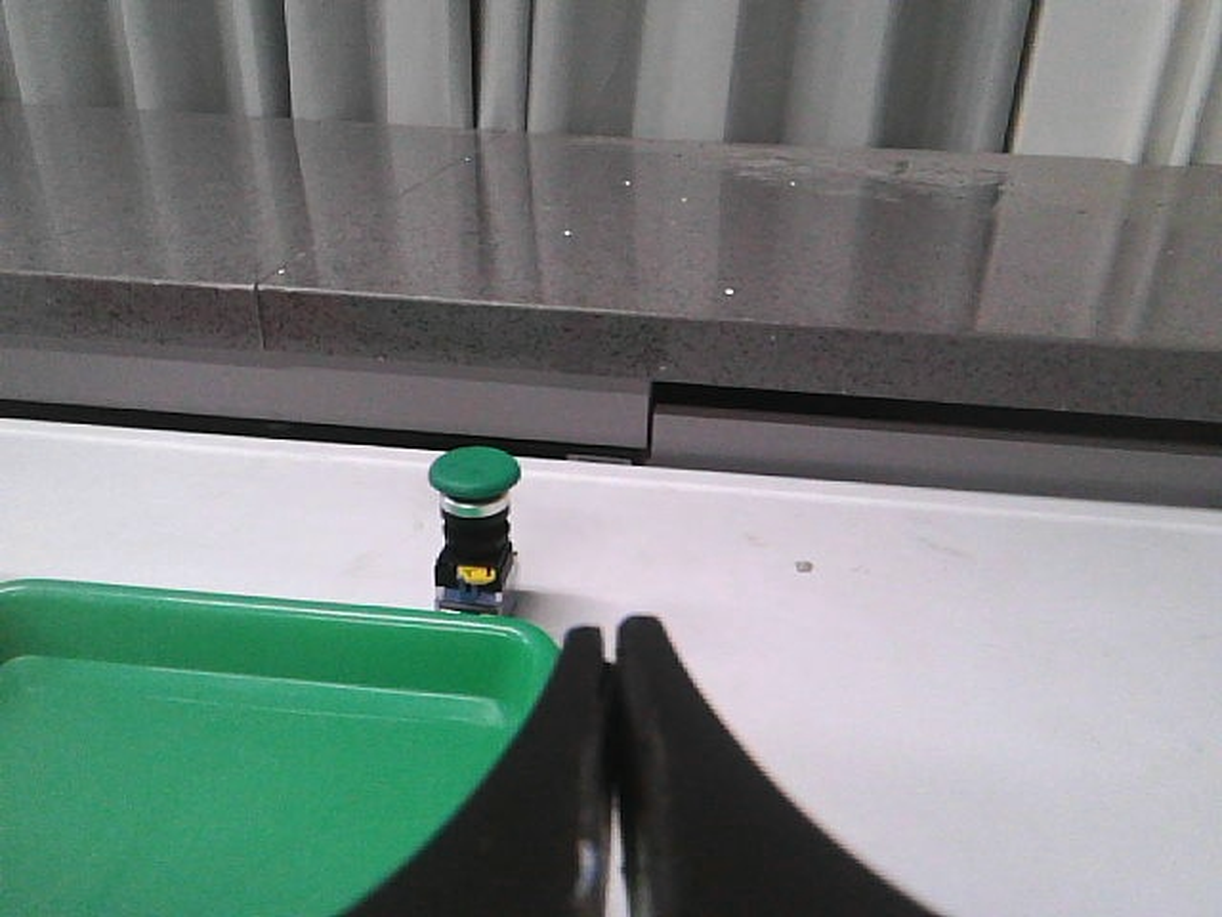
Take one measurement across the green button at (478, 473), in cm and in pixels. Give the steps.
True size ≈ 3.6 cm
Edges: (430, 479), (517, 469)
Size in pixels = √((517 − 430)² + (479 − 469)²) = 88 px
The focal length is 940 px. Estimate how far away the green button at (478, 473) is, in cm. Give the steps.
Distance from the camera = focal length × true size ÷ size in pixels = 940 × 3.6 ÷ 88 = 38.5 cm
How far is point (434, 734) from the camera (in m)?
0.36
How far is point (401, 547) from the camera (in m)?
0.48
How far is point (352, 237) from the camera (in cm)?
63.0
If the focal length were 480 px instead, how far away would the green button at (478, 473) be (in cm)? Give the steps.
Distance from the camera = focal length × true size ÷ size in pixels = 480 × 3.6 ÷ 88 = 19.6 cm
